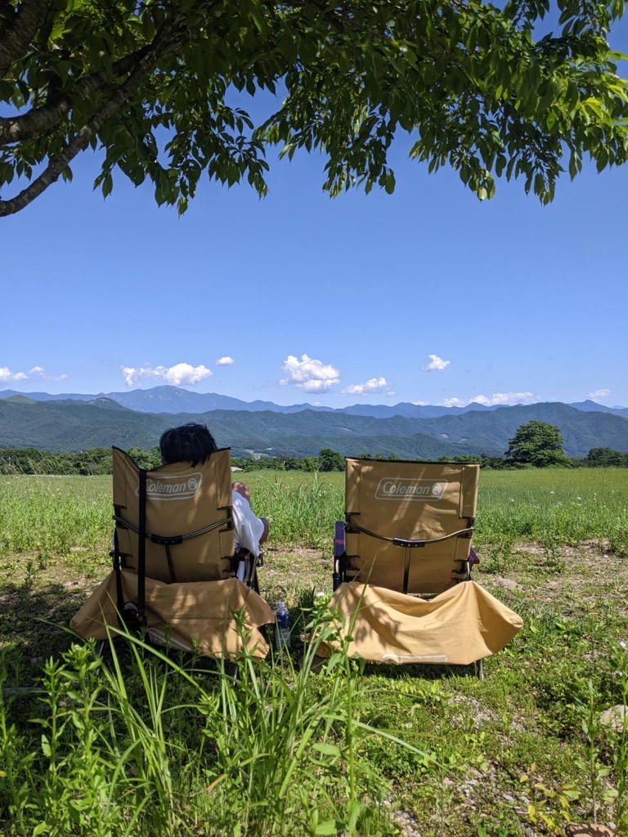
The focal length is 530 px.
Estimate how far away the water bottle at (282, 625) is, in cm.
331.8
